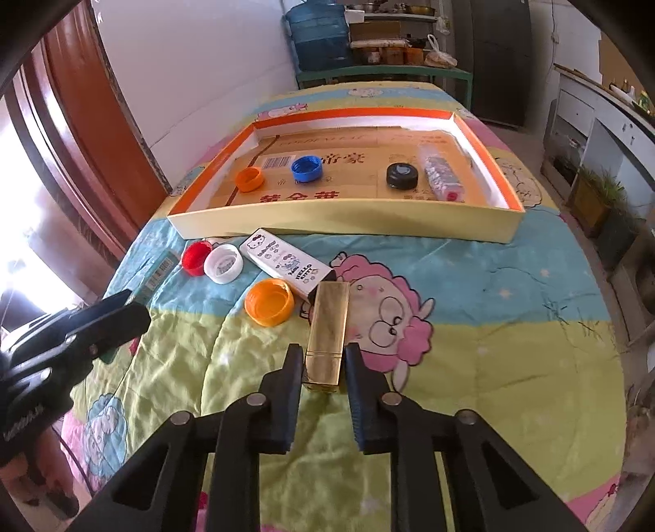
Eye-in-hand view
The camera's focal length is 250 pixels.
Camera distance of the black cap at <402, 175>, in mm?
198 mm.
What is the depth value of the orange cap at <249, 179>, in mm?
245 mm.
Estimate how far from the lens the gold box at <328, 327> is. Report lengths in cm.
13.2 cm.
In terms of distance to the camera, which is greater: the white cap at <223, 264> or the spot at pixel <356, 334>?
The white cap at <223, 264>.
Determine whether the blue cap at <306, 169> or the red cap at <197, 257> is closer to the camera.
The red cap.
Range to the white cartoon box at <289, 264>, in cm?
16.3 cm.
